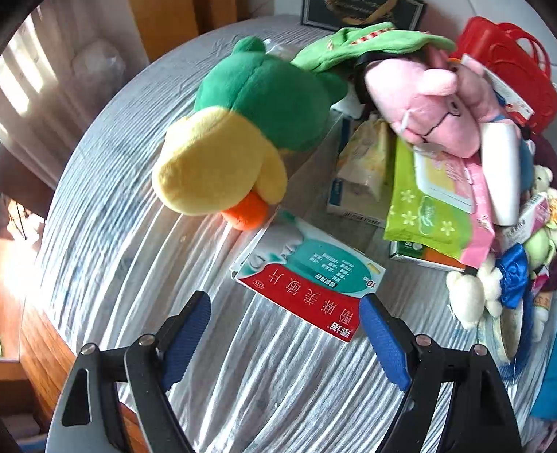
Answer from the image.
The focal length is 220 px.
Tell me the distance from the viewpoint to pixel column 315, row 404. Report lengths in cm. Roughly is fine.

13

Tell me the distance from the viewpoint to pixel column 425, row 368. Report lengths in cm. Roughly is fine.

5

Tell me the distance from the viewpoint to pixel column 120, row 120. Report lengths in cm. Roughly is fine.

24

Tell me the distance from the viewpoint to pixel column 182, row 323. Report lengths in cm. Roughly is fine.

8

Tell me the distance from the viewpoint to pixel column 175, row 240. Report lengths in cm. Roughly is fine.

18

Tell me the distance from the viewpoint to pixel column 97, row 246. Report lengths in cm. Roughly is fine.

17

